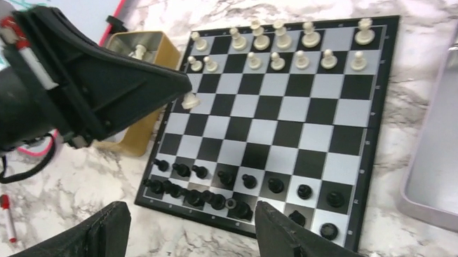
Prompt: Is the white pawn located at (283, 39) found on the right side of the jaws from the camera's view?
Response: Yes

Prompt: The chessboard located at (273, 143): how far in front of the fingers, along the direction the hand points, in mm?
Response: 174 mm forward.

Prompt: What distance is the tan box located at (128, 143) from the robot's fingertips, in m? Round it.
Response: approx 0.31 m

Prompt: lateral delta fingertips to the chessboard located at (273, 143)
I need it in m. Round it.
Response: For the chessboard located at (273, 143): 0.09 m right.

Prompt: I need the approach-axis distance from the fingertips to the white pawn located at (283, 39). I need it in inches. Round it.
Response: The white pawn located at (283, 39) is 12 in ahead.

